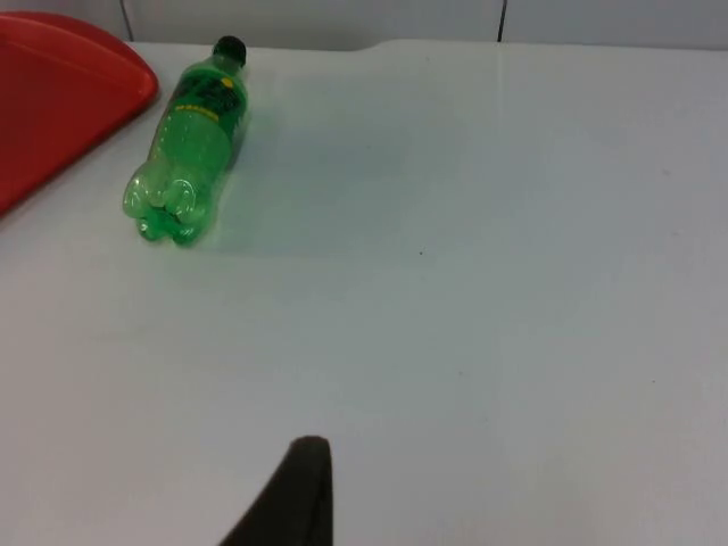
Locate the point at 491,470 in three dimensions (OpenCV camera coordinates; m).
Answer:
(0.076, 0.105, 0.410)

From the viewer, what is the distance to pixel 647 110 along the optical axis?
25.30 inches

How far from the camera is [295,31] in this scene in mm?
732

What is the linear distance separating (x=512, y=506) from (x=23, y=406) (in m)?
0.31

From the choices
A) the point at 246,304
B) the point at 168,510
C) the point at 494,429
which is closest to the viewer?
the point at 168,510

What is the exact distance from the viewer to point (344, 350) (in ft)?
1.53

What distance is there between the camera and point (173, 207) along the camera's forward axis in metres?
0.51

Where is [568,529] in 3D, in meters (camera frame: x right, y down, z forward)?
(0.114, 0.131, 0.387)

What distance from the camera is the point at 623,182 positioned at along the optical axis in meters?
0.58

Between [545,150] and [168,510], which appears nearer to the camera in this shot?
[168,510]

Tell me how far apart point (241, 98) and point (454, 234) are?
0.22m

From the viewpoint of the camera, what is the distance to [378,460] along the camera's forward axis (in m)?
0.41

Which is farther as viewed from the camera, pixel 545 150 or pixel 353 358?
pixel 545 150

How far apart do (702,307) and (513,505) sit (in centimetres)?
21.0

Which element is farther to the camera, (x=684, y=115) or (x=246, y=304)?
(x=684, y=115)

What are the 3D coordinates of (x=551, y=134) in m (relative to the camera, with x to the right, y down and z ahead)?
(0.168, -0.141, 0.621)

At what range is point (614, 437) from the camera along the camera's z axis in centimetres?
42.4

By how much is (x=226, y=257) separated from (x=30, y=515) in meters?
0.22

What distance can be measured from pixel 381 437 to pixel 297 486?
0.34 meters

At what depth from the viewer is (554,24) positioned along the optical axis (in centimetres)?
70.3

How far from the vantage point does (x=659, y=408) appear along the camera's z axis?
43.7 centimetres

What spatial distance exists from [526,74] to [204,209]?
1.163 feet

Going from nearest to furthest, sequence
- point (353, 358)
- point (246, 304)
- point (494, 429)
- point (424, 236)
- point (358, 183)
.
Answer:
point (494, 429), point (353, 358), point (246, 304), point (424, 236), point (358, 183)
